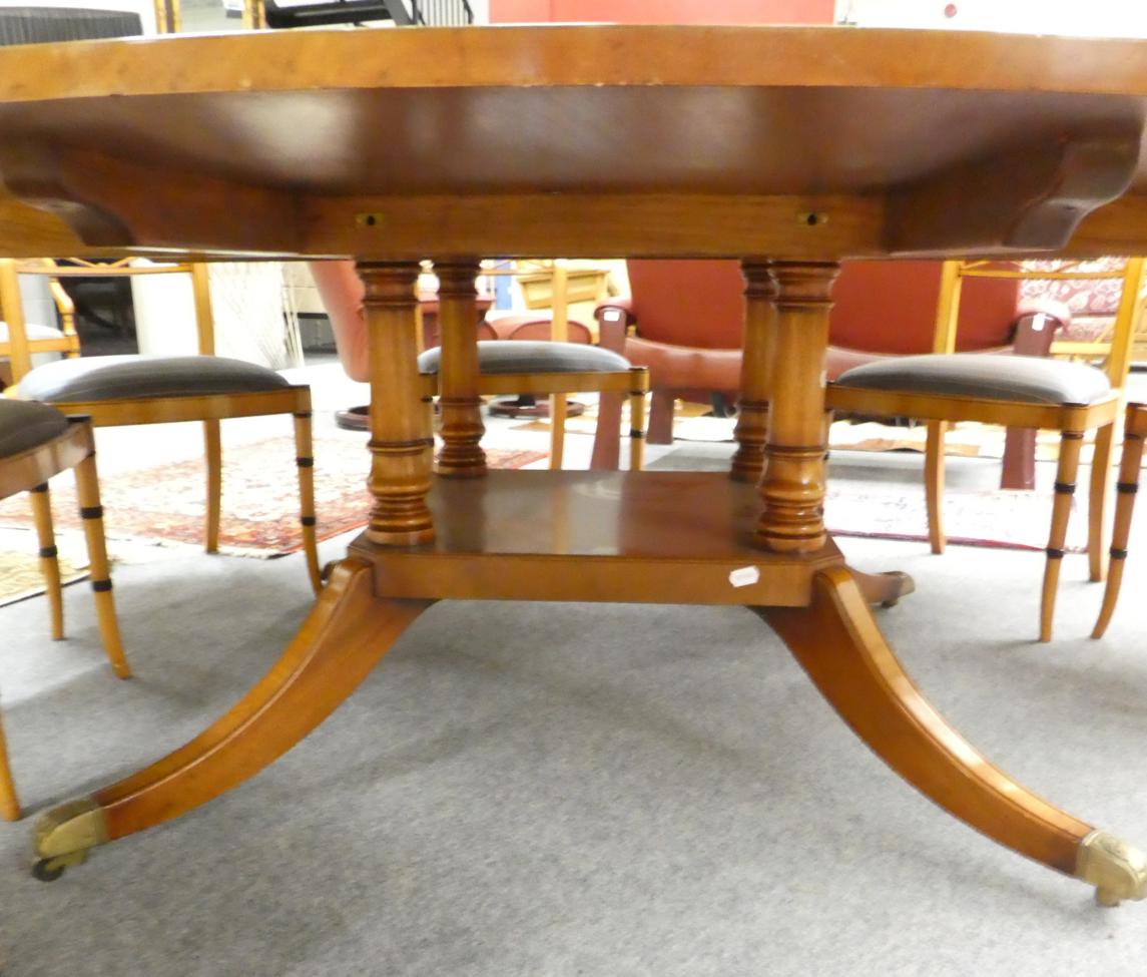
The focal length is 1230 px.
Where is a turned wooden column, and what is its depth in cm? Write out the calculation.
Location: (797, 408)
Opposite edges: (790, 550), (804, 262)
Size in pixels = √((804 − 790)² + (550 − 262)²) = 288 px
Physical size ≈ 34.3 cm
Distance from the camera = focal length × physical size ÷ size in pixels = 1230 × 34.3 ÷ 288 = 146.5 cm
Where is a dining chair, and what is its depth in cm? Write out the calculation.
Location: (1009, 406)
Opposite edges: (864, 365), (1108, 468)
Size in pixels = √((1108 − 864)² + (468 − 365)²) = 265 px
Physical size ≈ 41.7 cm
Distance from the camera = focal length × physical size ÷ size in pixels = 1230 × 41.7 ÷ 265 = 193.6 cm
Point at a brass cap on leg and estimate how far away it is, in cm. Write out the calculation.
Location: (70, 828)
Opposite edges: (34, 843), (103, 815)
Size in pixels = √((103 − 34)² + (843 − 815)²) = 74 px
Physical size ≈ 8.1 cm
Distance from the camera = focal length × physical size ÷ size in pixels = 1230 × 8.1 ÷ 74 = 134.6 cm
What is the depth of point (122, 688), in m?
1.730
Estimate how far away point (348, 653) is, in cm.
145.4
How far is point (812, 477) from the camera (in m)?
1.476
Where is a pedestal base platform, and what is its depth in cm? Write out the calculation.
Location: (598, 540)
Opposite edges: (357, 540), (838, 550)
Size in pixels = √((838 − 357)² + (550 − 540)²) = 481 px
Physical size ≈ 59.6 cm
Distance from the camera = focal length × physical size ÷ size in pixels = 1230 × 59.6 ÷ 481 = 152.4 cm
